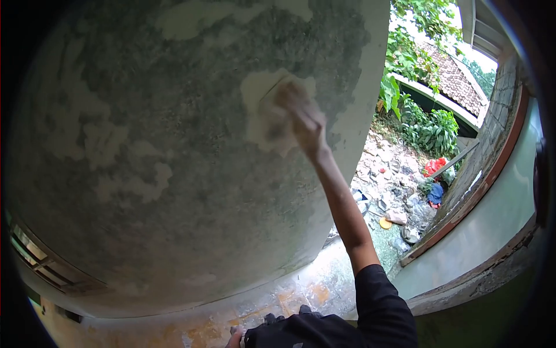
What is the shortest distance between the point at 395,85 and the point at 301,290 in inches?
162.69

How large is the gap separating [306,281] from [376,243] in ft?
2.740

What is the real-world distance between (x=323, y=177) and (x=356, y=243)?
16.4 cm

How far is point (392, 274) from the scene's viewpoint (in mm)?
1260

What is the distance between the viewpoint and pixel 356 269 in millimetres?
316

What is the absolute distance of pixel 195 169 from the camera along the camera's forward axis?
342 mm

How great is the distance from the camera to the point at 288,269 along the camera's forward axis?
4.196 ft

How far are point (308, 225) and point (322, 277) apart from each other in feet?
2.894

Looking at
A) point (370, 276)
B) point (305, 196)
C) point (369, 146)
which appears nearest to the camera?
point (370, 276)

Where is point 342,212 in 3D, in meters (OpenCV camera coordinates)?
(0.145, 0.066, 0.368)

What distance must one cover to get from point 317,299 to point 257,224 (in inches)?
43.84

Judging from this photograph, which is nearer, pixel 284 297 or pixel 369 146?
pixel 284 297

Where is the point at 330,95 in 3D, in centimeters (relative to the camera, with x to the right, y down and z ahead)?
(12.4, -20.0, 35.9)

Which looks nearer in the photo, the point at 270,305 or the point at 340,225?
the point at 340,225

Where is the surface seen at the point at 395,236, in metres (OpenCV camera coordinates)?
(1.292, 0.581, 1.558)

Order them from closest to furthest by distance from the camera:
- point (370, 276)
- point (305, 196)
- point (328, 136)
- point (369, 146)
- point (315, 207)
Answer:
point (370, 276) → point (328, 136) → point (305, 196) → point (315, 207) → point (369, 146)

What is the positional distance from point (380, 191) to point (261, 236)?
1.964m

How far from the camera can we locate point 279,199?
55.3cm

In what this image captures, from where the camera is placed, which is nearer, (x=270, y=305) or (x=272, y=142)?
(x=272, y=142)

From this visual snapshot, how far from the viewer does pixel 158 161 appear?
28.3 centimetres

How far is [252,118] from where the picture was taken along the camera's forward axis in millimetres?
325

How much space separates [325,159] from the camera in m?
0.367

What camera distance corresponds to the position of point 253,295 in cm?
126.6
